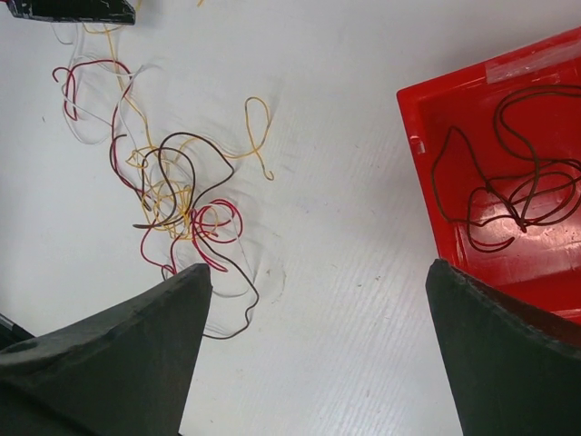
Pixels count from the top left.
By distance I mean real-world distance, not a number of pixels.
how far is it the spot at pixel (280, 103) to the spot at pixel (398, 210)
Best guess: 13.3cm.

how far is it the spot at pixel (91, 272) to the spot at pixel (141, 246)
Best guess: 8.5cm.

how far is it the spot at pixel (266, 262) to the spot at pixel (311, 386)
Best guess: 12.6cm.

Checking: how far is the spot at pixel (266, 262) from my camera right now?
36.4cm.

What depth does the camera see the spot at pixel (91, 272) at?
I'd estimate 45.8cm.

